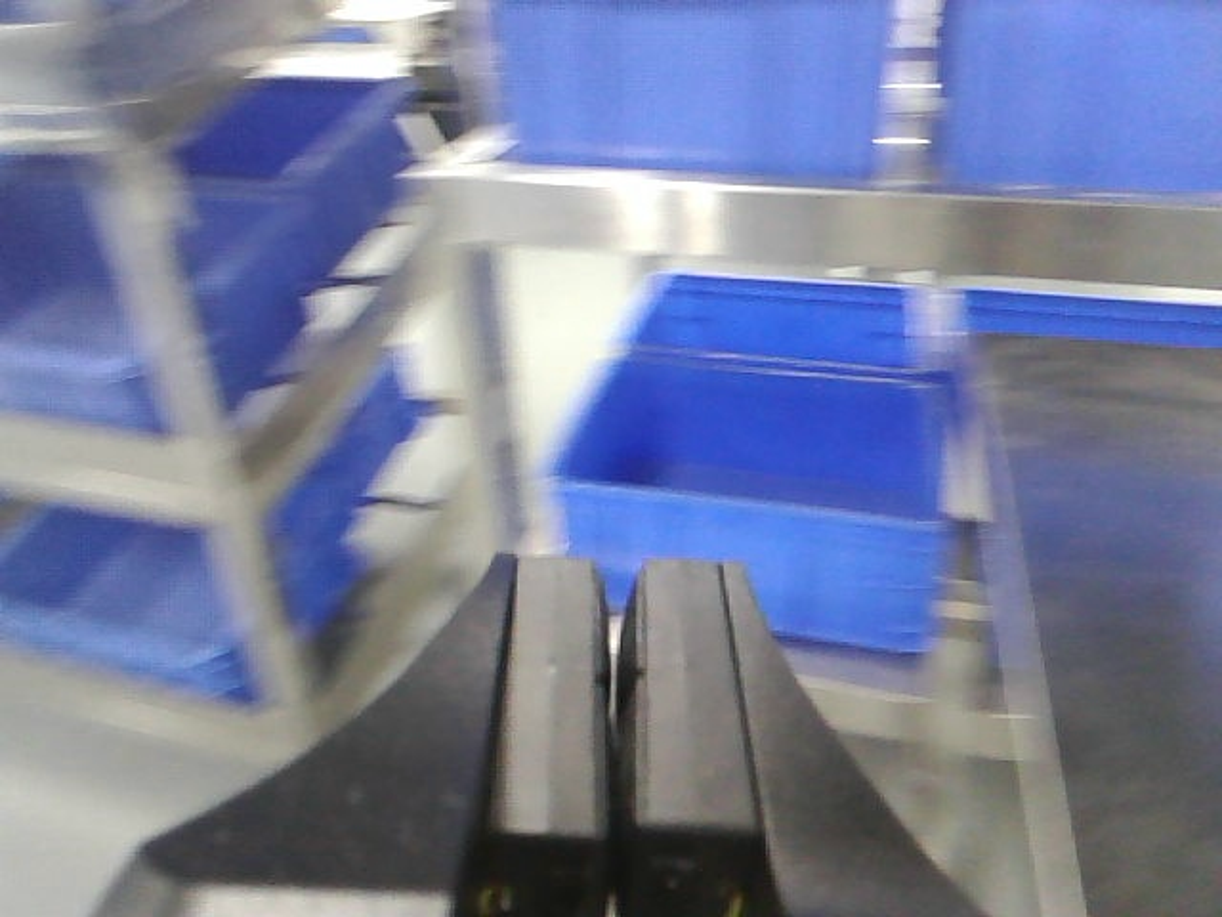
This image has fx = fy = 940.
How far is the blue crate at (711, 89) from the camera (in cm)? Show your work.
Physical size: about 28.4 cm
Edge pixels: (503, 89), (879, 89)
Size in the image = 879 - 503 = 376 px
Distance = focal length * physical size / size in the image = 940 * 28.4 / 376 = 71.0 cm
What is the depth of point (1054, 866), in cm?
35.0
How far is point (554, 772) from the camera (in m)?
0.077
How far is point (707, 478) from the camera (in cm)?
116.1
